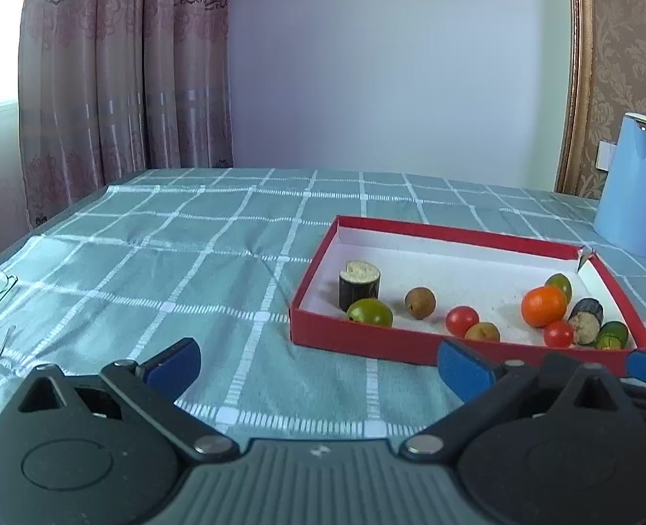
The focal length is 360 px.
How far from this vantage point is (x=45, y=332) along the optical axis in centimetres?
24.6

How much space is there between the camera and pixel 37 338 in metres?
0.236

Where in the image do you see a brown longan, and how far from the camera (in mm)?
(419, 303), 289 mm

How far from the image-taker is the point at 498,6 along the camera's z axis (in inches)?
32.80

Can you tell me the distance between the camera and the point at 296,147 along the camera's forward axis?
1287 millimetres

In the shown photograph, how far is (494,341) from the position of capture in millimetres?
223

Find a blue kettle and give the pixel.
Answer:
(636, 186)

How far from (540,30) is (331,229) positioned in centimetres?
107.6

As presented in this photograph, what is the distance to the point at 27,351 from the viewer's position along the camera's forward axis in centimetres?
22.0

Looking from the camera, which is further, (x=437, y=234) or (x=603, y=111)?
(x=603, y=111)

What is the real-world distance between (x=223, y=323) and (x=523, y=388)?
247mm

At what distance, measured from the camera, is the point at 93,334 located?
0.838 ft

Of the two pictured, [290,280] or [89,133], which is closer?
[290,280]

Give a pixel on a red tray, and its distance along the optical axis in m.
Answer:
(410,347), 0.239 m

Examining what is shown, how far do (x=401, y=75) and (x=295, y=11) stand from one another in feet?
1.469

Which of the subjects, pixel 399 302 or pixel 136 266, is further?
pixel 136 266

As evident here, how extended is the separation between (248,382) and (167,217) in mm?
331

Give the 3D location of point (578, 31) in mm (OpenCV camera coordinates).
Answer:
(757, -673, 694)

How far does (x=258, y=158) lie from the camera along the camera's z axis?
1357 mm

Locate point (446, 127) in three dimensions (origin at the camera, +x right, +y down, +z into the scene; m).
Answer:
(0.407, -0.443, 1.084)
